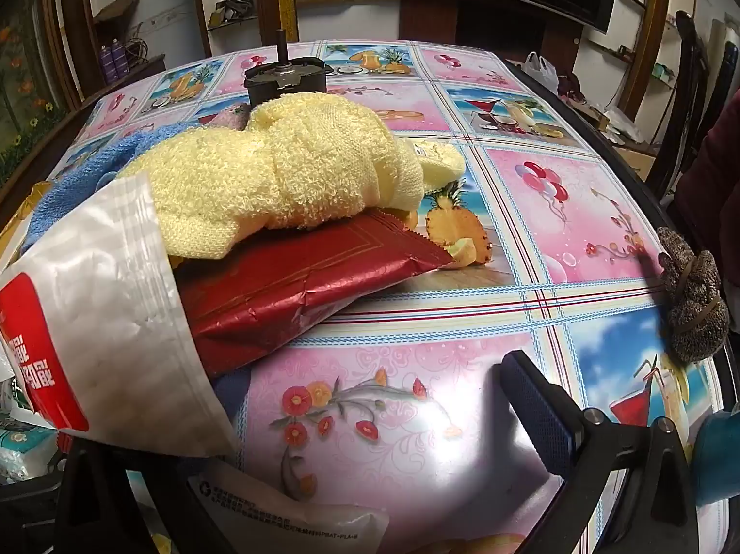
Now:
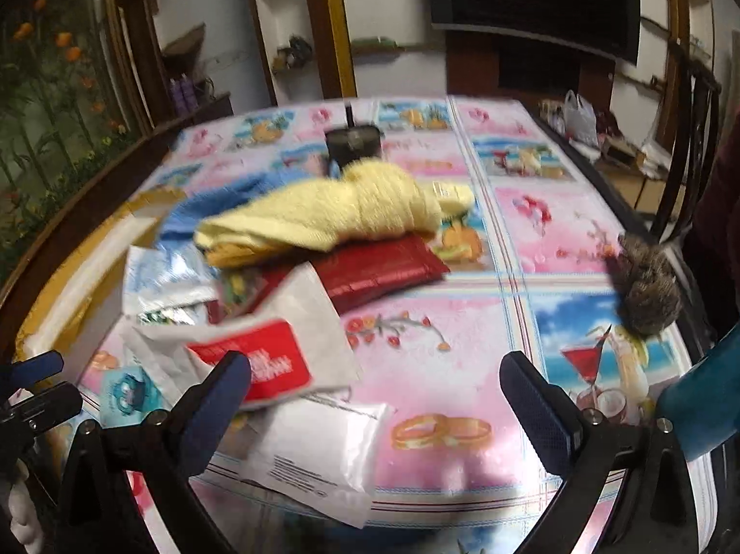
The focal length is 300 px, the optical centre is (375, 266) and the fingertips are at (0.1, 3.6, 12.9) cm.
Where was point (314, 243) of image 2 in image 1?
[194, 245]
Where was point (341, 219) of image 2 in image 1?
[241, 193]
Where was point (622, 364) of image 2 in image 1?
[668, 407]
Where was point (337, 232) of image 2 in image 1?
[235, 219]
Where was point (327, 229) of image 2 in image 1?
[214, 215]
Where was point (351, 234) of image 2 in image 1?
[263, 219]
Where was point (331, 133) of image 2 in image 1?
[256, 73]
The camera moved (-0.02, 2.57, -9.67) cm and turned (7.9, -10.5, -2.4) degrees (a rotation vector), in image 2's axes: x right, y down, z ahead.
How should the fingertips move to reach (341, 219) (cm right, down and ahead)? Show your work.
In image 1: (241, 193)
Lens distortion: small
Without the rotation = (241, 193) rotated by (-7.9, 10.5, 2.4) degrees = (307, 235)
Shift in x = 307 - 341 = -34 px
Pixels from centre = 307 - 375 = -68 px
Depth = (focal length * move right - pixels from centre * move ahead) / shift = (300 * (-0.02) - (-68) * (-9.67)) / (-34) = (-6 - 657.56) / (-34) = -663.56 / (-34) = 19.5 cm
Right of the camera = (x - centre x) * depth / focal length = (341 - 375) * 19.5 / 300 = -2.2 cm
Down from the camera = (y - centre y) * depth / focal length = (219 - 266) * 19.5 / 300 = -3.1 cm
Offset = (right, down, depth) - fingertips = (-2.2, -3.1, 19.5) - (0.1, 3.6, 12.9) = (-2.3, -6.7, 6.6) cm
Between the fingers? no
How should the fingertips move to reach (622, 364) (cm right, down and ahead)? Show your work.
In image 1: (668, 407)
Lens distortion: too large to triangulate
Depth ~ 14.2 cm
Right of the camera ~ 16.7 cm
Down from the camera ~ 6.6 cm
Offset = (right, down, depth) - fingertips = (16.7, 6.6, 14.2) - (0.1, 3.6, 12.9) = (16.6, 3.0, 1.3) cm
Between the fingers? no
